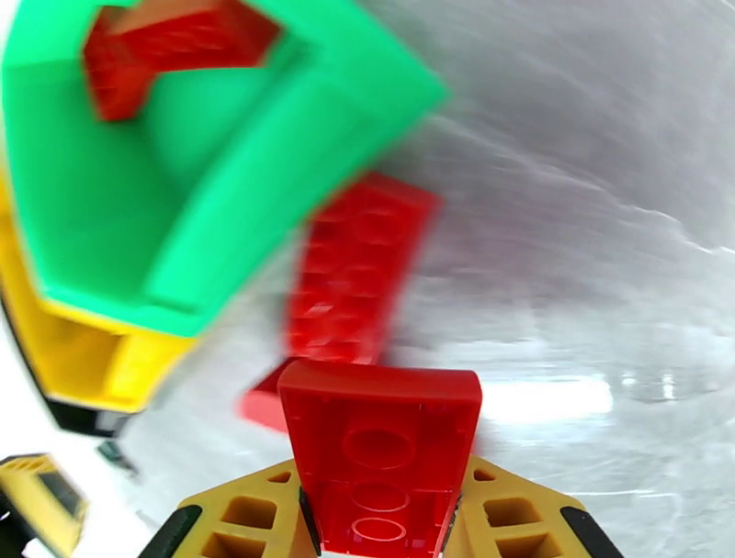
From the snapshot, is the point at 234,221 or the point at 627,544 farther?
the point at 627,544

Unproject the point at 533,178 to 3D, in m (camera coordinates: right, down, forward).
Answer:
(0.043, -0.029, 0.100)

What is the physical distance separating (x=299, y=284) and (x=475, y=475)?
0.075 metres

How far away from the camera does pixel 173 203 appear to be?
14.3cm

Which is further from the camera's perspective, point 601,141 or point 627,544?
point 627,544

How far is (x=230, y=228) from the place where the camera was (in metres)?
0.097

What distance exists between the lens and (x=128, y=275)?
0.111m

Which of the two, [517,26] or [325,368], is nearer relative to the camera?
[325,368]

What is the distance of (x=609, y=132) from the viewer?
0.086 meters

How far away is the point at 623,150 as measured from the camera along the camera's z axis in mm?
86

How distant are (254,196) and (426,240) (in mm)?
54

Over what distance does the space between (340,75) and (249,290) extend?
111 millimetres

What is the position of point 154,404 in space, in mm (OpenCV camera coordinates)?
(-172, 94, 249)

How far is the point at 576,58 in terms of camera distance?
0.082 metres

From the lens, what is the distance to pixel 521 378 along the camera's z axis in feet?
0.401

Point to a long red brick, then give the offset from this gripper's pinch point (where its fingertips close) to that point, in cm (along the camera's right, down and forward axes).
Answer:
[358, 267], offset (-0.8, -5.3, 1.6)

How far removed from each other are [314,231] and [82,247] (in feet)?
0.273

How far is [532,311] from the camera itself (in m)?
0.113
